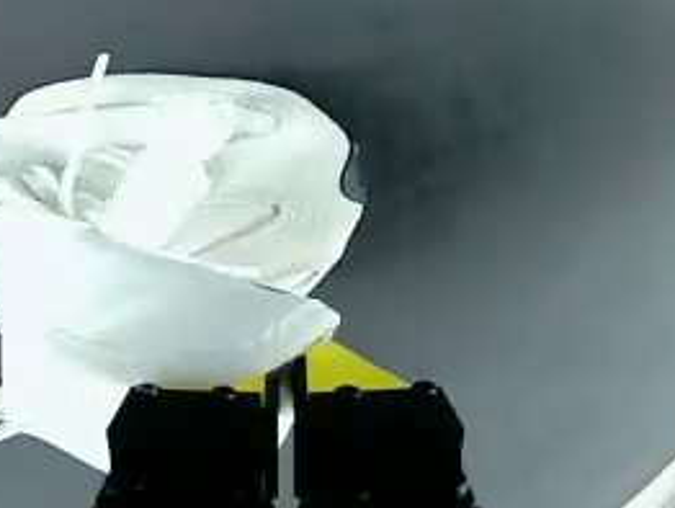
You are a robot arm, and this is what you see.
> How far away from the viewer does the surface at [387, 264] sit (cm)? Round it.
~24 centimeters
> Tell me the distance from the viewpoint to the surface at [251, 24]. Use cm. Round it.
~19 centimeters
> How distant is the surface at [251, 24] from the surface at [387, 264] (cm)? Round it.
~12 centimeters
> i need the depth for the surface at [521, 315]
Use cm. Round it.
~28 centimeters
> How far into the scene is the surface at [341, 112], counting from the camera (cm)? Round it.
~21 centimeters
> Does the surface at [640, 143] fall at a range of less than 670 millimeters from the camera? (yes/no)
yes
